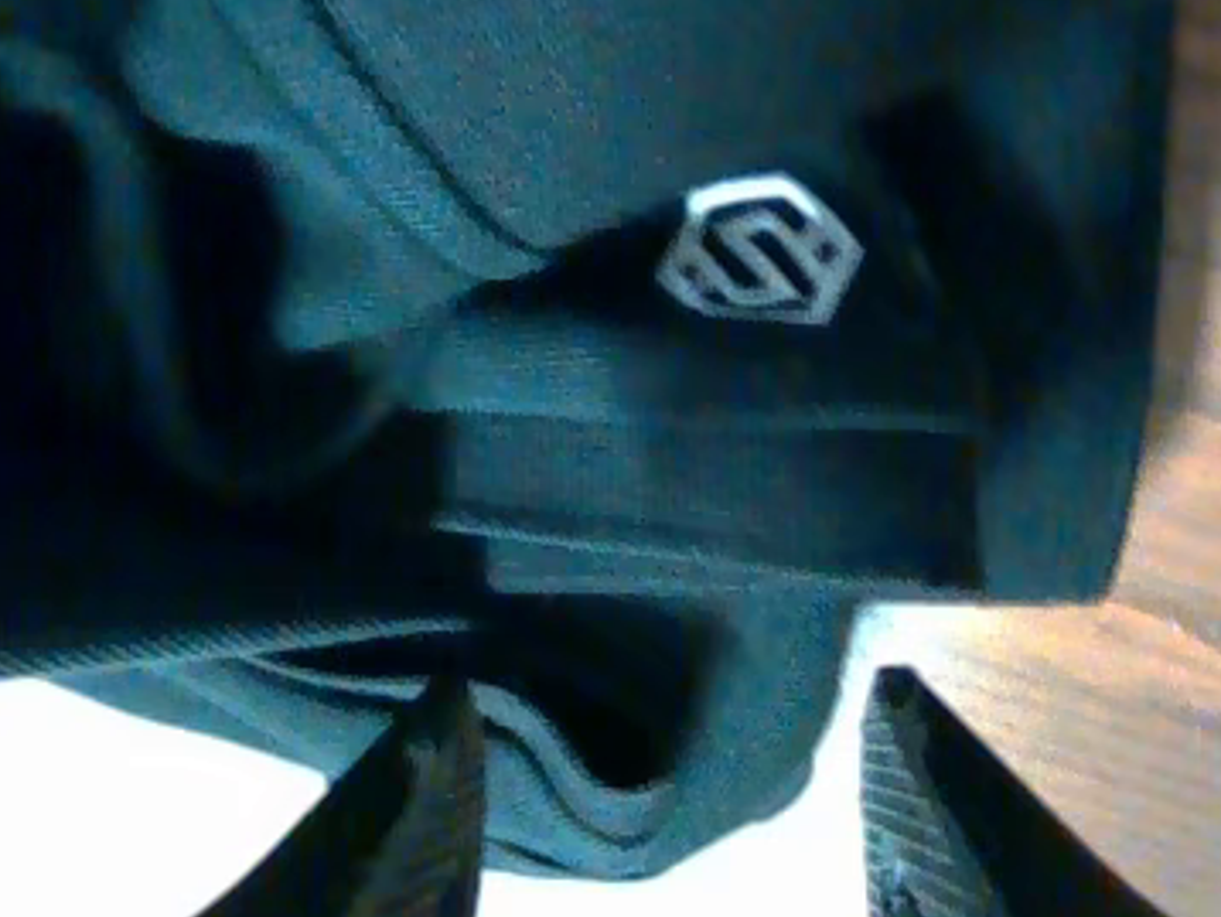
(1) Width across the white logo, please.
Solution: 1.6 cm
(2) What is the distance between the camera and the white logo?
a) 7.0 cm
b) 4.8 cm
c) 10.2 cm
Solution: c
